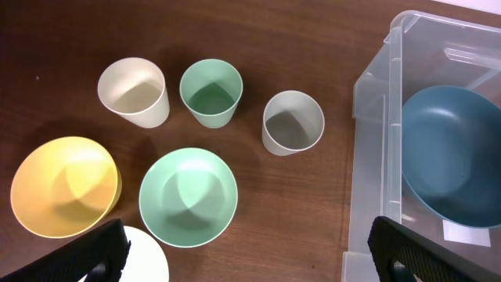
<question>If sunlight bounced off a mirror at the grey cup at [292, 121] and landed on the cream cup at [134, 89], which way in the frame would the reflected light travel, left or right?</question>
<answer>left</answer>
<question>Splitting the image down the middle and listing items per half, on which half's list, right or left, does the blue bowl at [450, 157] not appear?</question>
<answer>left</answer>
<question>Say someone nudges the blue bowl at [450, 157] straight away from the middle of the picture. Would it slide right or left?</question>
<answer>right</answer>
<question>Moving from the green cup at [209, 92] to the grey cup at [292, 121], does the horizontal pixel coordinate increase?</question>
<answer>yes</answer>
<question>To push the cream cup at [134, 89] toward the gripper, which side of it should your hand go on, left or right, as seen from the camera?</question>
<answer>left</answer>
